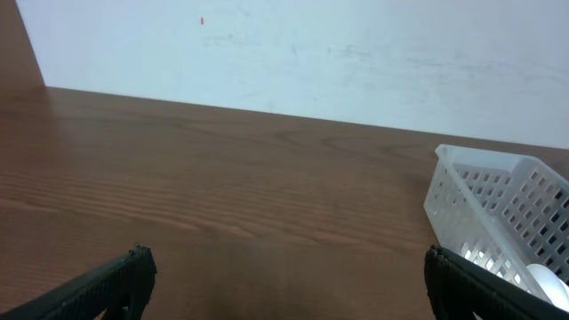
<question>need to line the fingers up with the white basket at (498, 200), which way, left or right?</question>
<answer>Right.</answer>
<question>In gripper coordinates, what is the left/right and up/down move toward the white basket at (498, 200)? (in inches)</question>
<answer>Right 11.1 inches, down 5.6 inches.</answer>
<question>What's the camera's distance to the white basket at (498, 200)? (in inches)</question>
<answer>15.0 inches.</answer>
